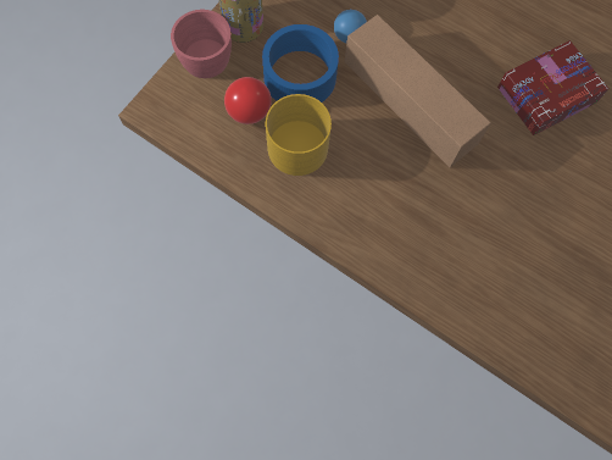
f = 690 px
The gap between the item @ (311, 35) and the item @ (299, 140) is 1.6 cm.
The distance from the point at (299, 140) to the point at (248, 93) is 8.8 cm.
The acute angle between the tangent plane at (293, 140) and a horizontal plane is 0 degrees.
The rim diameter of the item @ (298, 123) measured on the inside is 7.1 cm.
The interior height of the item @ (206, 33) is 5.1 cm.
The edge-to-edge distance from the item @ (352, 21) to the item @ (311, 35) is 2.1 cm.
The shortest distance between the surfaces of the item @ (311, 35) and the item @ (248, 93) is 0.7 cm.
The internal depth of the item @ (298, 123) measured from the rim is 6.4 cm.
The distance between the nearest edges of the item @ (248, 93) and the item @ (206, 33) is 3.2 cm.
